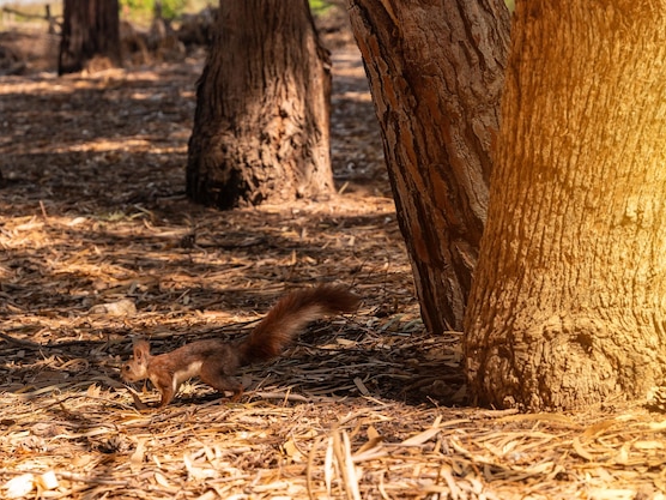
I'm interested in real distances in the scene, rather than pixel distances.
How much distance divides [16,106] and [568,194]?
20.0 m

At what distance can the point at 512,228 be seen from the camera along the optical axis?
680cm

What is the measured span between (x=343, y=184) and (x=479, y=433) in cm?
1114

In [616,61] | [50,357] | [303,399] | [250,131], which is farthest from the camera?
[250,131]

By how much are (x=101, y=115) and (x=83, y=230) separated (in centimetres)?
896

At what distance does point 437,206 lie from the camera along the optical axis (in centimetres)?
845

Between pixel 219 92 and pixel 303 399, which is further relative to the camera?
pixel 219 92

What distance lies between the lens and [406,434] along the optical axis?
6.71 m

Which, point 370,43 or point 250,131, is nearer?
point 370,43

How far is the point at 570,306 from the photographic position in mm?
6612

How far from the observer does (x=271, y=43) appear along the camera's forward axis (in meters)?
15.9

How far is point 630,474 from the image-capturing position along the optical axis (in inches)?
238

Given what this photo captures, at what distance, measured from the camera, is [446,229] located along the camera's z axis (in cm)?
851

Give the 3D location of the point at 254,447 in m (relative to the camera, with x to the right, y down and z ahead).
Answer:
(-0.26, 0.65, 6.80)

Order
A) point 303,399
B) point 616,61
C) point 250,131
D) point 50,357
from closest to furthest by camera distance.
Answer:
point 616,61, point 303,399, point 50,357, point 250,131

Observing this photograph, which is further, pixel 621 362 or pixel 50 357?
pixel 50 357

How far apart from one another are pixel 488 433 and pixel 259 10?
31.6 feet

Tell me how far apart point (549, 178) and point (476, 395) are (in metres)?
1.00

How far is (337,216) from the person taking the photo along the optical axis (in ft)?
51.3

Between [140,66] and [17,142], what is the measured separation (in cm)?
820

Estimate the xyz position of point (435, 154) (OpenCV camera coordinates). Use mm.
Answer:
(410, -383, 8317)

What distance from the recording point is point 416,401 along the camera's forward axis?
7521 millimetres

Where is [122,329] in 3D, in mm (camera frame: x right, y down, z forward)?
(-1092, 411, 10821)
